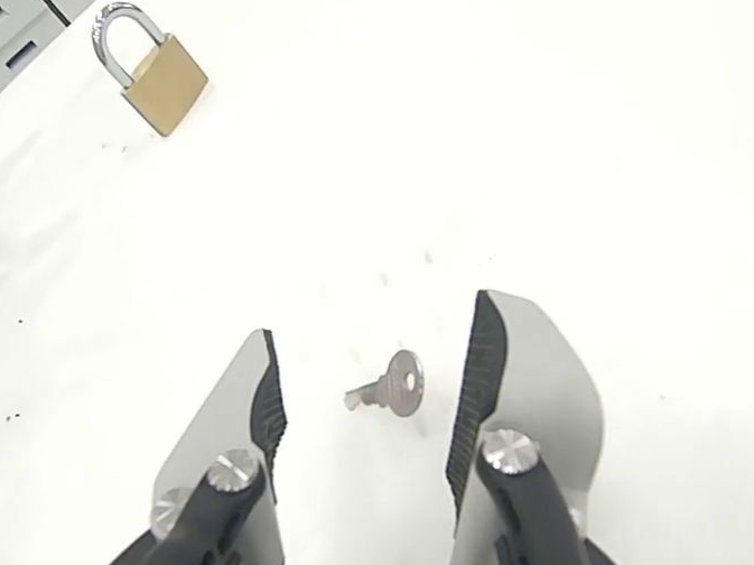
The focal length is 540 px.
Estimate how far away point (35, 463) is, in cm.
23.0
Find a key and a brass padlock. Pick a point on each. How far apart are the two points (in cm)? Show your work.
Key: pixel (397, 387), depth ≈ 16.2 cm
Brass padlock: pixel (168, 83), depth ≈ 28.8 cm
Gap across the image ≈ 18.8 cm
Depth gap = 28.8 - 16.2 = 12.6 cm
Distance = sqrt(gap across the image^2 + depth gap^2) = sqrt(18.8^2 + 12.6^2) = 22.6 cm
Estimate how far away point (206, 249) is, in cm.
23.6
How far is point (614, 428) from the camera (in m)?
0.136
